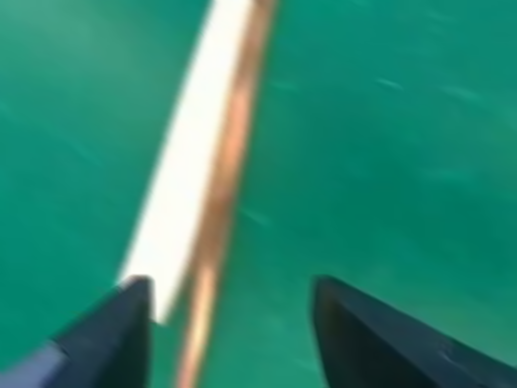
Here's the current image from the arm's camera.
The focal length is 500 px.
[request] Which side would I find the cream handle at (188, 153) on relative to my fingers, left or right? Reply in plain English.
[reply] In this image, the cream handle at (188, 153) sits on the gripper's left.
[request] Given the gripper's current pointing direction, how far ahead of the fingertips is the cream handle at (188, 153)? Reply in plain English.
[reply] Projected onto the approach axis, the distance from the fingertips to the cream handle at (188, 153) comes to 66 mm.
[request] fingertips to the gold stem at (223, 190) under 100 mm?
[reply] yes
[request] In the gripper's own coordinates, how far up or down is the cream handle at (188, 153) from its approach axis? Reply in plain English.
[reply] The vertical component of the cream handle at (188, 153)'s offset from the gripper axis, in the wrist image, is 19 mm up.
